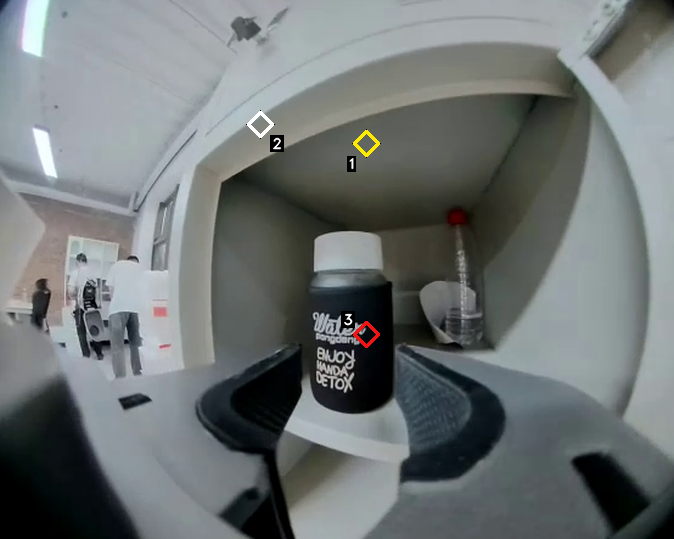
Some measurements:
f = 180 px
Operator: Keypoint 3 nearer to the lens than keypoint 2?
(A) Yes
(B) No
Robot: B
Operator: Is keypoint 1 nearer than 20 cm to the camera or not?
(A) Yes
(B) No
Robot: A
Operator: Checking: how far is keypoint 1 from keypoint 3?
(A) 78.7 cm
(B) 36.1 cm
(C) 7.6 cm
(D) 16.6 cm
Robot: D
